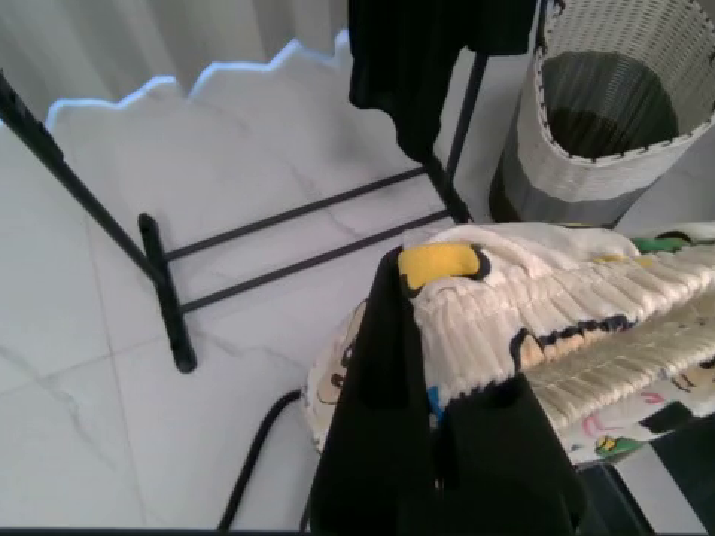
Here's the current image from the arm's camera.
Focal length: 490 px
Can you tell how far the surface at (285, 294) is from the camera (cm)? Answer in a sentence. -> From the lens, the surface at (285, 294) is about 109.7 cm away.
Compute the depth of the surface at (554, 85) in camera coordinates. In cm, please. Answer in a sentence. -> The depth at the surface at (554, 85) is 110.5 cm.
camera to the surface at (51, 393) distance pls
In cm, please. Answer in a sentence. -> The surface at (51, 393) appears at a camera distance of 99.2 cm.
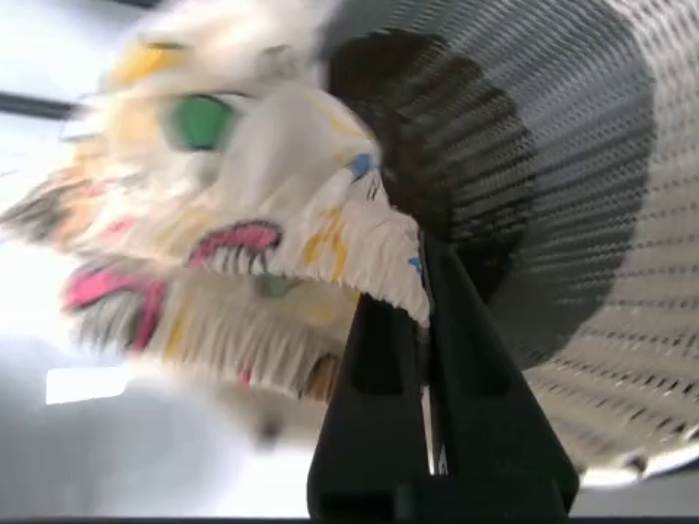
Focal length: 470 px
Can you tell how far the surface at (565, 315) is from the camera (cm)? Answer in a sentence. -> From the lens, the surface at (565, 315) is about 38.8 cm away.
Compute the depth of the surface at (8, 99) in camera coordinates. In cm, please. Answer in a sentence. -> The depth at the surface at (8, 99) is 47.6 cm.
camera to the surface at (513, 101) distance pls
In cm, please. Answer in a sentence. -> The surface at (513, 101) appears at a camera distance of 54.9 cm.
